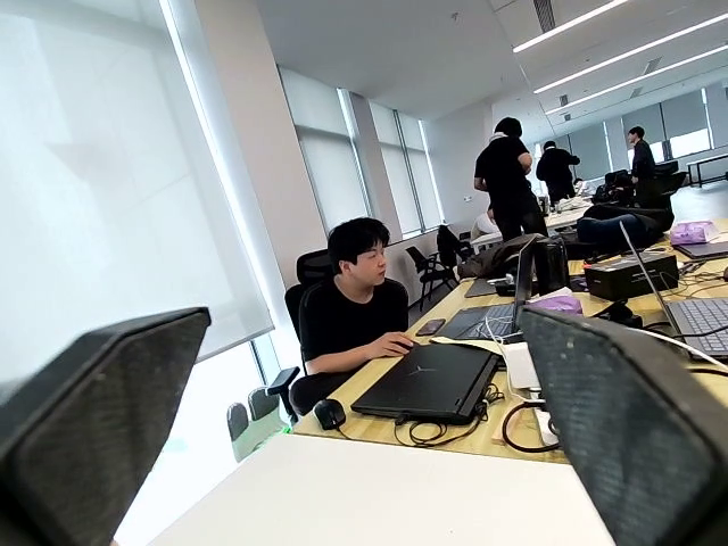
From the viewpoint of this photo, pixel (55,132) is 131 cm away.
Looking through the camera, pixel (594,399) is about 7 cm away.
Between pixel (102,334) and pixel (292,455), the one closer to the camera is pixel (102,334).
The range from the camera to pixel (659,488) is 5 cm.
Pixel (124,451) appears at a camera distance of 6 cm.
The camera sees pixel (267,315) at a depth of 197 cm.
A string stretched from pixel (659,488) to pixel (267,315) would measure 201 cm.
